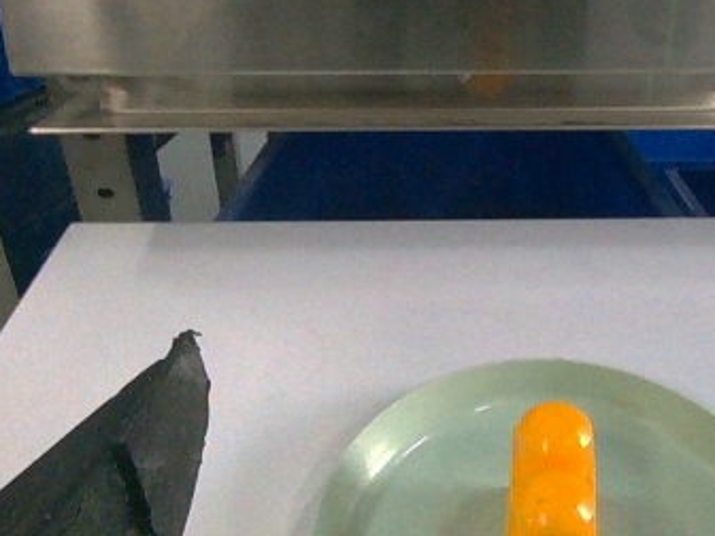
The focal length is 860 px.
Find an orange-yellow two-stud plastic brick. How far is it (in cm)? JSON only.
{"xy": [554, 522], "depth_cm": 27.7}
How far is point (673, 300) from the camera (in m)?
0.465
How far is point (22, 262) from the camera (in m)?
0.665
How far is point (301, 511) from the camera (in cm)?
33.6
